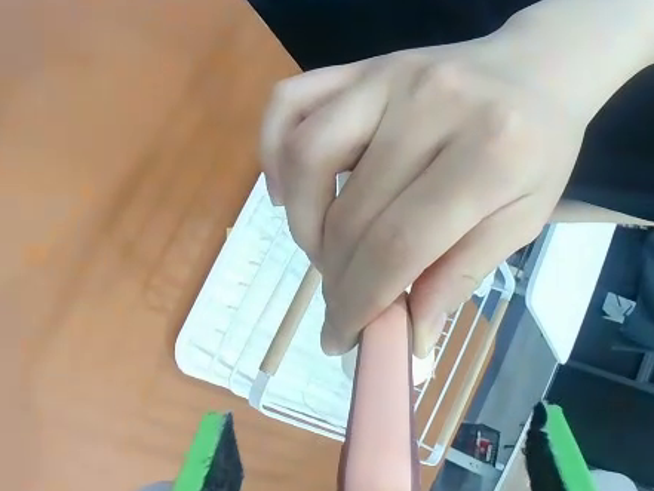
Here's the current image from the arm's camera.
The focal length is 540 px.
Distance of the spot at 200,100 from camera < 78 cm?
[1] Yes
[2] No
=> 1
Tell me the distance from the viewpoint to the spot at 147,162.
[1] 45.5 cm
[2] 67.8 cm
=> 1
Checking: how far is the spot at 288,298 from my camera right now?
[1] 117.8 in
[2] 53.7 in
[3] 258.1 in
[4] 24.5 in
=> 4
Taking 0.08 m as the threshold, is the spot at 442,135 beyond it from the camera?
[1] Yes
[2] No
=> 1
